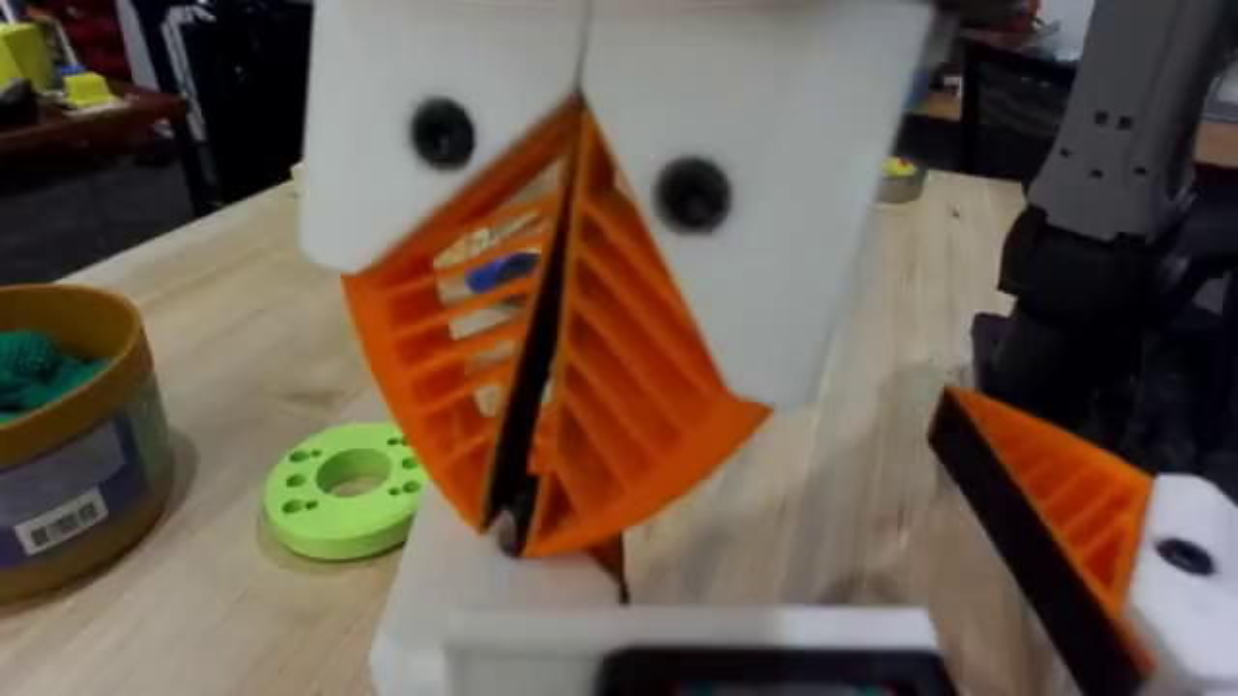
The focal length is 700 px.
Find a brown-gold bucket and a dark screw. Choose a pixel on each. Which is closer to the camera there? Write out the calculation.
Brown-gold bucket: pixel (84, 447), depth ~ 30.1 cm
Dark screw: pixel (445, 138), depth ~ 12.7 cm
Depths: 12.7 < 30.1
Closer to the camera: dark screw
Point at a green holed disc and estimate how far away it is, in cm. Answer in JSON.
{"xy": [341, 495], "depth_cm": 38.0}
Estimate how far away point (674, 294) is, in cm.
12.6
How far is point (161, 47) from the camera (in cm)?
210.0
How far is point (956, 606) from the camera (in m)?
0.34
